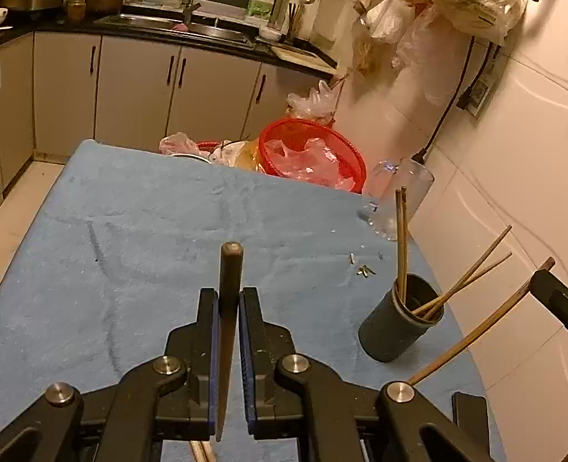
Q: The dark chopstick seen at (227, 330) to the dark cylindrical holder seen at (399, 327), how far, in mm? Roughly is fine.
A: 331
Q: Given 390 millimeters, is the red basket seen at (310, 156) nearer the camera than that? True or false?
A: false
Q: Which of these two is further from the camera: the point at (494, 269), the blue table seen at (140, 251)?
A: point at (494, 269)
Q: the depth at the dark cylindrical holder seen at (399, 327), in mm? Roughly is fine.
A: 395
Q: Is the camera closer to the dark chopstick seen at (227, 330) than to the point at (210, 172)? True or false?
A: true
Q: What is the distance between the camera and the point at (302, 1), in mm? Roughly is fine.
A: 1619
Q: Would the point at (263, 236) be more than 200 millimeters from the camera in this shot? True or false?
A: true
